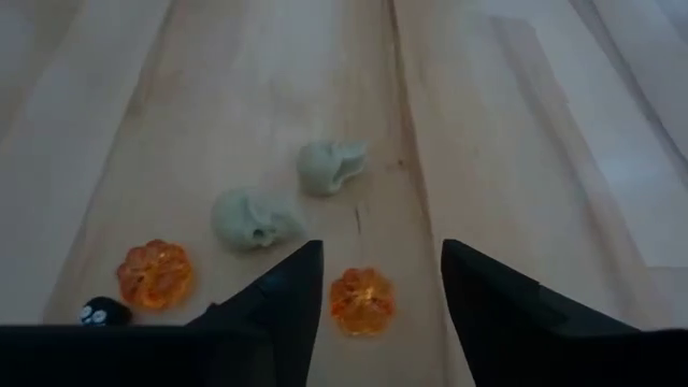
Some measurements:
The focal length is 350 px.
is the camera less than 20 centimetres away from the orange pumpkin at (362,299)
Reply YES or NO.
YES
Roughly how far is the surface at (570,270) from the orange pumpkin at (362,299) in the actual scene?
~9 centimetres
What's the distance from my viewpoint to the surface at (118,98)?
~17 centimetres
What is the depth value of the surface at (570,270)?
~14 centimetres
